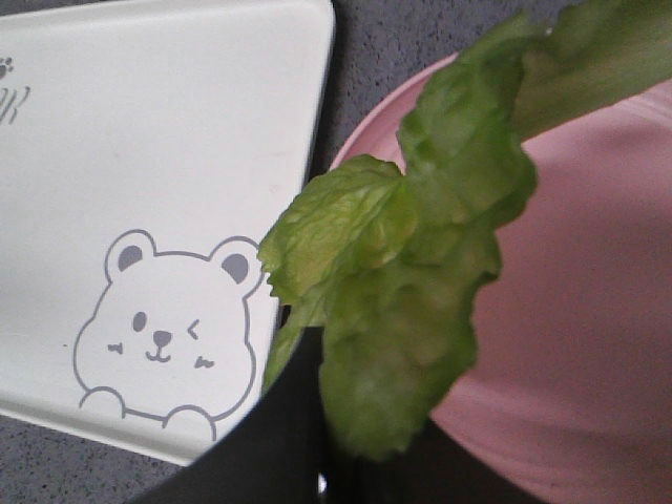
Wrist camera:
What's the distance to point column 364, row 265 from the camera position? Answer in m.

0.099m from the camera.

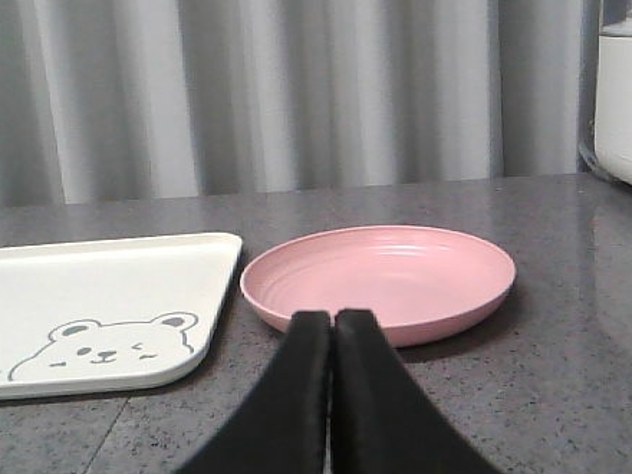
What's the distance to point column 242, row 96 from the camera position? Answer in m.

0.875m from the camera.

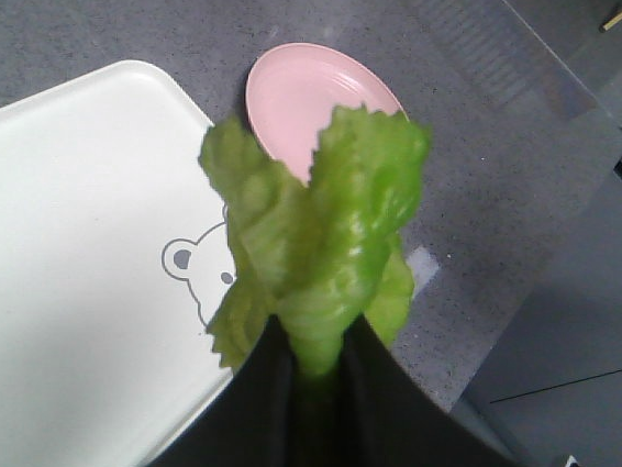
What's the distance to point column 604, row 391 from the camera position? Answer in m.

1.193m from the camera.

